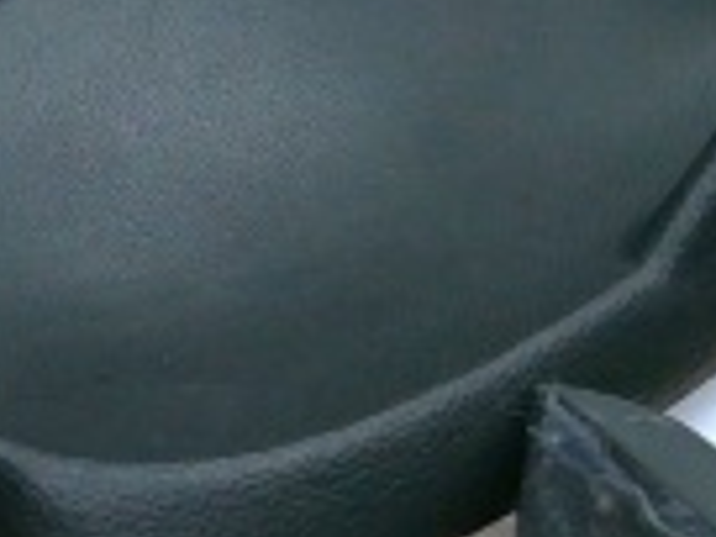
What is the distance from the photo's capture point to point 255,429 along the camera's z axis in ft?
0.36

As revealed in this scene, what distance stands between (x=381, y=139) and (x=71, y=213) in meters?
0.04

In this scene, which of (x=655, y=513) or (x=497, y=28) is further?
(x=497, y=28)

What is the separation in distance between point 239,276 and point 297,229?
0.42 inches

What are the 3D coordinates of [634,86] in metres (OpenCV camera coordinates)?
(0.034, -0.022, 0.159)

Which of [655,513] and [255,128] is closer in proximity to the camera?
[655,513]

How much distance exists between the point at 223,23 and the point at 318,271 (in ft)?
0.18

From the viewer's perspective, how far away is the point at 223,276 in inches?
5.28

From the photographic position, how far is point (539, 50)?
169mm

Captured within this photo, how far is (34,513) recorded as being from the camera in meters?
0.10

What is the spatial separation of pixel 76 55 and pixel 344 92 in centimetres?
4.0

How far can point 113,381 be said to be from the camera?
0.383 feet

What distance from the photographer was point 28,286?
13.2cm

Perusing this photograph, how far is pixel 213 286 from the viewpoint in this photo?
13.2 cm

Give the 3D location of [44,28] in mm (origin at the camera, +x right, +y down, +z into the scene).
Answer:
(-47, -36, 171)

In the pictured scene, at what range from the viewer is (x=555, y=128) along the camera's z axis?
0.15m

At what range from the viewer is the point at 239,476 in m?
0.10

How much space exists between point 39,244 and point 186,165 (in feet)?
0.08

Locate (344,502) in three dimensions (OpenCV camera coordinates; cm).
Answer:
(-0.1, 2.1, 10.4)

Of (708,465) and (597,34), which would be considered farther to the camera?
(597,34)
